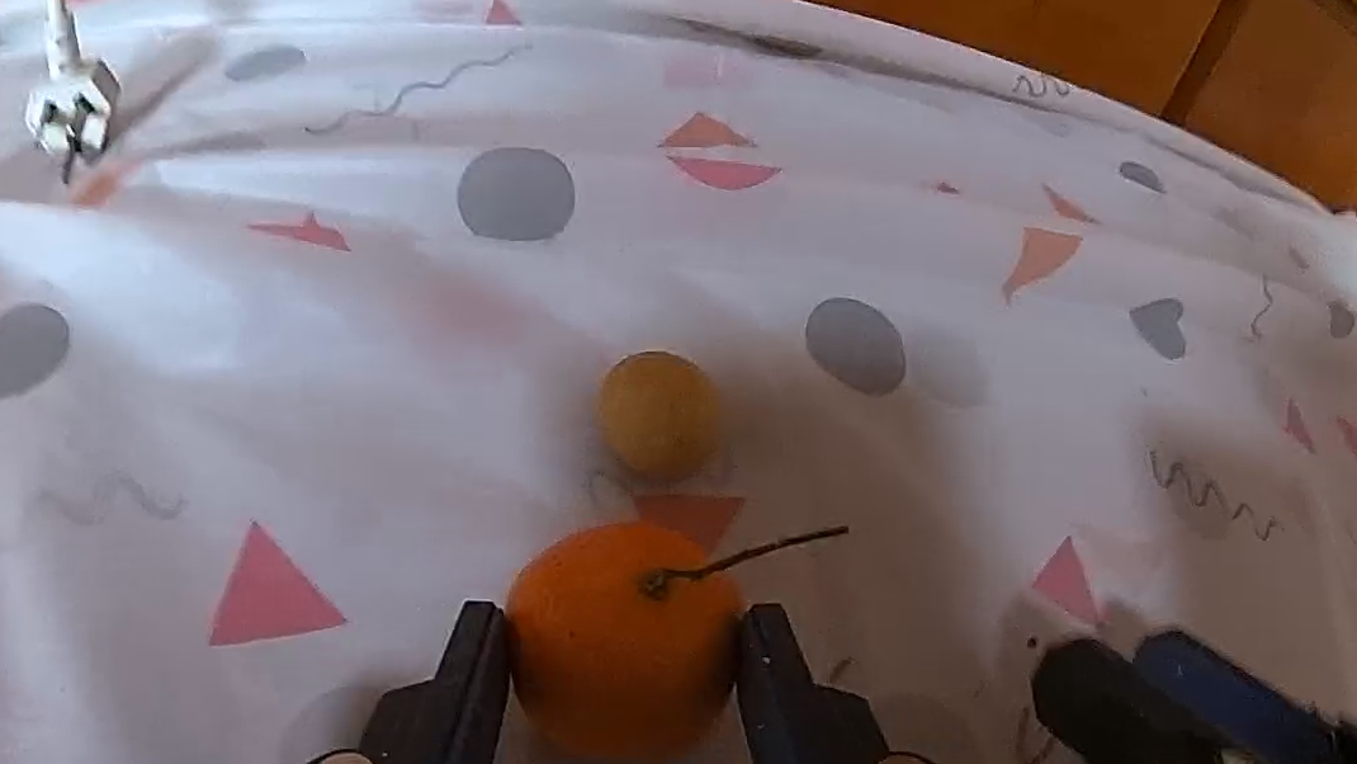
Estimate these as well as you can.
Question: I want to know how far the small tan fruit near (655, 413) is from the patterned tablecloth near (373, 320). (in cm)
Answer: 7

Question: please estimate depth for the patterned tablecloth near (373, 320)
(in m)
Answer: 0.17

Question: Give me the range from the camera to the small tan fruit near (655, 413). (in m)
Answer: 0.16

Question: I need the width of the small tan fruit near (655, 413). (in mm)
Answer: 26

